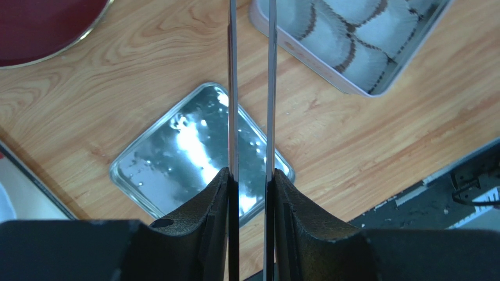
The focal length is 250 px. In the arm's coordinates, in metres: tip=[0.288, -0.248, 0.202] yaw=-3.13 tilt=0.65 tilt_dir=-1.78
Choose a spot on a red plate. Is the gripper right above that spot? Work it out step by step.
Red plate: at (44, 24)
Going straight down, the gripper lands at: (229, 122)
Gap right in the image ~ -0.197 m
Gap up in the image ~ 0.109 m
Image right, in the arm's axes = (cos(yaw), sin(yaw)) = (cos(-3.13), sin(-3.13)) = (-1.000, -0.012)
Image up, in the arm's axes = (-sin(yaw), cos(yaw)) = (0.012, -1.000)
Move = gap right * image right + gap up * image up = -0.197 * (-1.000, -0.012) + 0.109 * (0.012, -1.000) = (0.198, -0.107) m
New position = tip + move = (0.288, -0.248) + (0.198, -0.107) = (0.486, -0.355) m
Distance to move = sqrt(0.198**2 + (-0.107)**2) = 0.225 m
Lined up (within 0.02 m)? 0.225 >= 0.02, so no
